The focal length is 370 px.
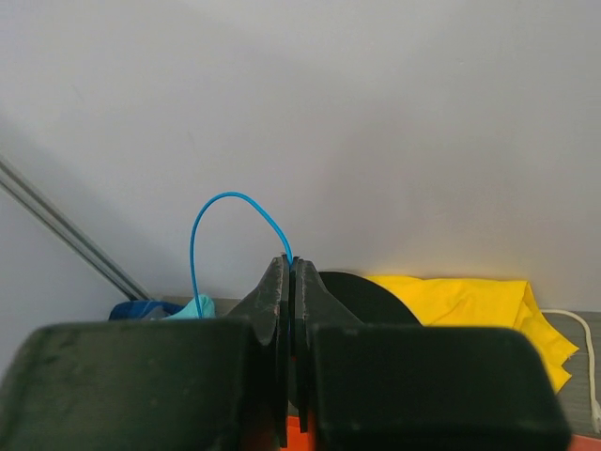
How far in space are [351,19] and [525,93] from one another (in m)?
0.170

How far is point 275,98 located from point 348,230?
21.5 centimetres

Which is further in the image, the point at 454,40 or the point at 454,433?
the point at 454,40

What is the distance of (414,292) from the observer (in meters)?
0.539

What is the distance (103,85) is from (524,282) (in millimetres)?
595

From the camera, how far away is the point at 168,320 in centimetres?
3.5

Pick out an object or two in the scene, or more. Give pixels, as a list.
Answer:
- blue cable [233, 194]

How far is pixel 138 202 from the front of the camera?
0.605 metres

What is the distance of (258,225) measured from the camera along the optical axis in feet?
1.868

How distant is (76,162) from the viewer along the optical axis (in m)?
0.566

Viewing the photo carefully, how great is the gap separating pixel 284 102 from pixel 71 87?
0.921 feet

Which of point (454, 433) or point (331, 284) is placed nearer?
point (454, 433)

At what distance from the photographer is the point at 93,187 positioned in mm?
606

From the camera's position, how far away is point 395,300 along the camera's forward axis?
53.9cm

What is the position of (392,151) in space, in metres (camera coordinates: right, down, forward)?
(0.100, -0.082, 0.410)

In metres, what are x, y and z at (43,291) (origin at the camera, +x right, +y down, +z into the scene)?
(-0.479, 0.124, 0.675)

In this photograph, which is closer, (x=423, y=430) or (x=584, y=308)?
(x=423, y=430)

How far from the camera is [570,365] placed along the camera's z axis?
1.590ft
